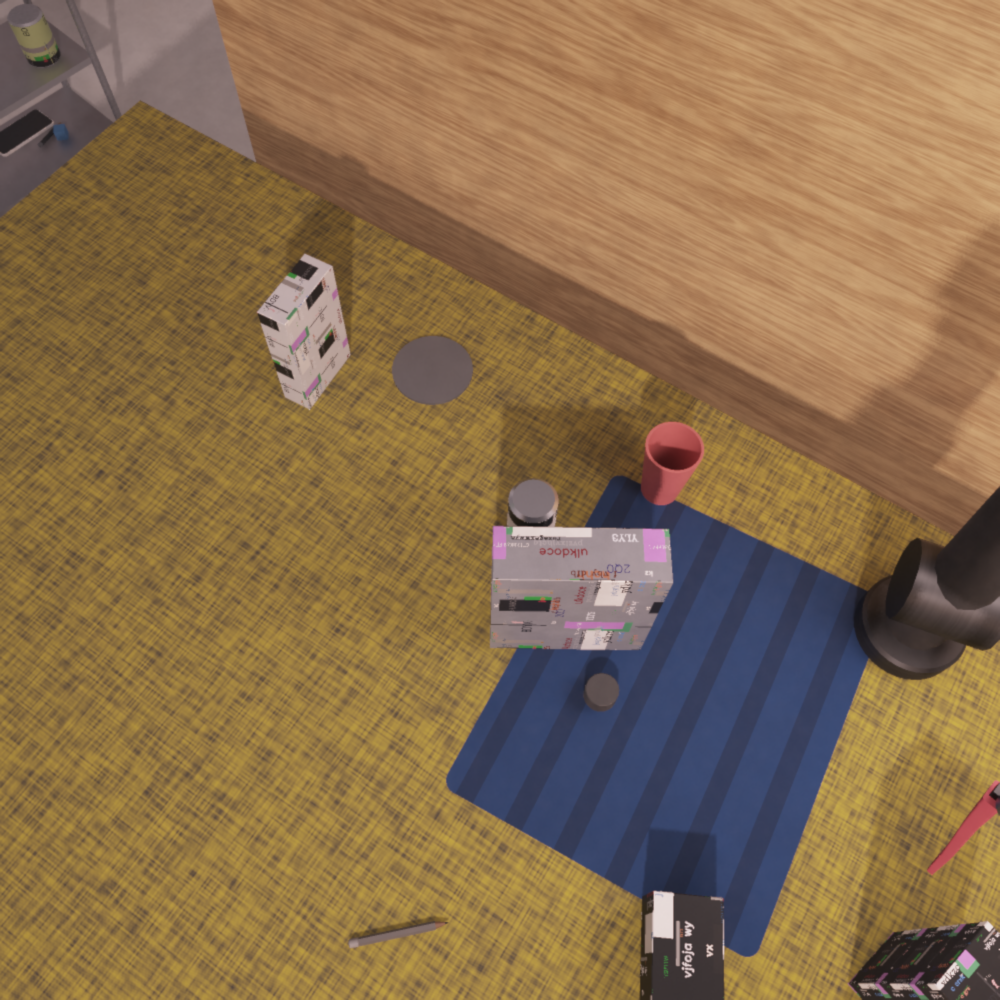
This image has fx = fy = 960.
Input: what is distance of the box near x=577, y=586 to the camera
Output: 90.6 centimetres.
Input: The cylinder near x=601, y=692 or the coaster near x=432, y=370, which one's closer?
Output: The cylinder.
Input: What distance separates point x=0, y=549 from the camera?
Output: 112.0 centimetres.
